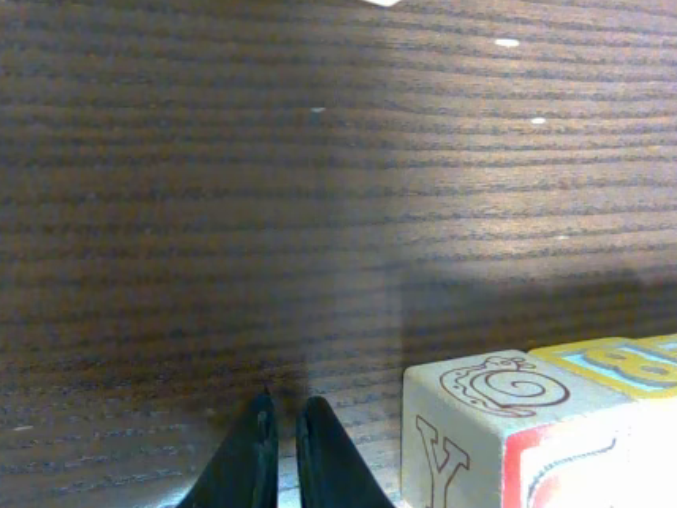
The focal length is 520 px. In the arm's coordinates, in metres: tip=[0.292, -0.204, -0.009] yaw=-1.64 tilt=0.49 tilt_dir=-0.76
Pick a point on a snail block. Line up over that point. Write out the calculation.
Snail block: pixel (593, 431)
Where the gripper would land: (278, 419)
Error right in the picture ≈ 0.044 m
Error up in the picture ≈ 0.004 m
Picture right, in the arm's axes = (cos(yaw), sin(yaw)) = (cos(-1.64), sin(-1.64)) = (-0.069, -0.998)
Picture up, in the arm's axes = (-sin(yaw), cos(yaw)) = (0.998, -0.069)
Move = error right × picture right + error up × picture up = 0.044 × (-0.069, -0.998) + 0.004 × (0.998, -0.069) = (0.001, -0.044) m
New position = tip + move = (0.292, -0.204) + (0.001, -0.044) = (0.293, -0.248) m
Length of the move = √(0.001² + (-0.044)²) = 0.044 m
Already lined up (within 0.02 m)? 0.044 ≥ 0.02, so no
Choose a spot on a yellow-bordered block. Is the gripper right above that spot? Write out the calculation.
Yellow-bordered block: pixel (628, 366)
Where the gripper would land: (278, 419)
Error right in the picture ≈ 0.068 m
Error up in the picture ≈ 0.009 m
Picture right, in the arm's axes = (cos(yaw), sin(yaw)) = (cos(-1.64), sin(-1.64)) = (-0.069, -0.998)
Picture up, in the arm's axes = (-sin(yaw), cos(yaw)) = (0.998, -0.069)
Move = error right × picture right + error up × picture up = 0.068 × (-0.069, -0.998) + 0.009 × (0.998, -0.069) = (0.004, -0.068) m
New position = tip + move = (0.292, -0.204) + (0.004, -0.068) = (0.296, -0.272) m
Length of the move = √(0.004² + (-0.068)²) = 0.068 m
Lined up (within 0.02 m)? 0.068 ≥ 0.02, so no
